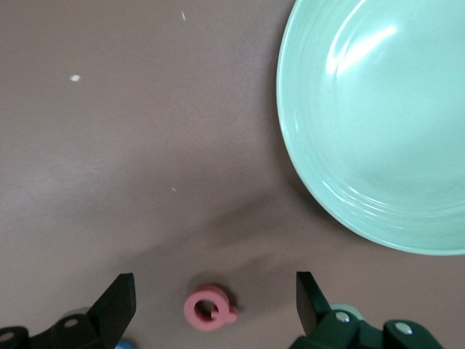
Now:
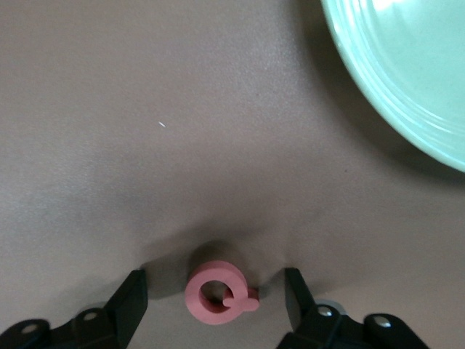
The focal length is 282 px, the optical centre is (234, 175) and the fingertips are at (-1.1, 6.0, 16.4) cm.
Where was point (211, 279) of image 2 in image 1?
[204, 298]
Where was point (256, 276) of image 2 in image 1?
[236, 298]
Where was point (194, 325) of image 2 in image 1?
[189, 329]
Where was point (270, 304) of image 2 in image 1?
[245, 318]
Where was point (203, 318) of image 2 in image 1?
[196, 325]
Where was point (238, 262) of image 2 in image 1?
[224, 287]
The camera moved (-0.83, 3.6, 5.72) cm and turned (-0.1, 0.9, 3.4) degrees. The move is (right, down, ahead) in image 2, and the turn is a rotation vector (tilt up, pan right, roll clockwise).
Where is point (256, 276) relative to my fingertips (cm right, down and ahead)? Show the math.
In image 1: (236, 298)
Lens distortion: small
Corrected for the turn = (236, 298) rotated by (0.1, -0.9, -3.4) degrees = (239, 297)
Shift in y = 297 − 276 = 21 px
Pixels from centre = 297 − 175 = 122 px
Depth = (focal length × move down − pixels from centre × move ahead) / shift = (282 × 3.6 − 122 × 5.72) / 21 = (1015.2 − 697.84) / 21 = 317.36 / 21 = 15.1 cm
Right of the camera = (x − centre x) × depth / focal length = (256 − 234) × 15.1 / 282 = 1.2 cm
Down from the camera = (y − centre y) × depth / focal length = (276 − 175) × 15.1 / 282 = 5.4 cm
Offset = (right, down, depth) − fingertips = (1.2, 5.4, 15.1) − (-1.1, 6.0, 16.4) = (2.3, -0.6, -1.3) cm
Is that point where the fingertips would close? maybe
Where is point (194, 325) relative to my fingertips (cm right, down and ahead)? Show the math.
In image 1: (189, 329)
Lens distortion: small
Corrected for the turn = (189, 329) rotated by (0.1, -0.9, -3.4) degrees = (194, 331)
Shift in y = 331 − 325 = 6 px, too small to triangulate
Depth by eye ≈ 15.6 cm
Right of the camera = (x − centre x) × depth / focal length = (194 − 234) × 15.6 / 282 = -2.2 cm
Down from the camera = (y − centre y) × depth / focal length = (325 − 175) × 15.6 / 282 = 8.3 cm
Offset = (right, down, depth) − fingertips = (-2.2, 8.3, 15.6) − (-1.1, 6.0, 16.4) = (-1.1, 2.3, -0.8) cm
Is that point where the fingertips would close? no
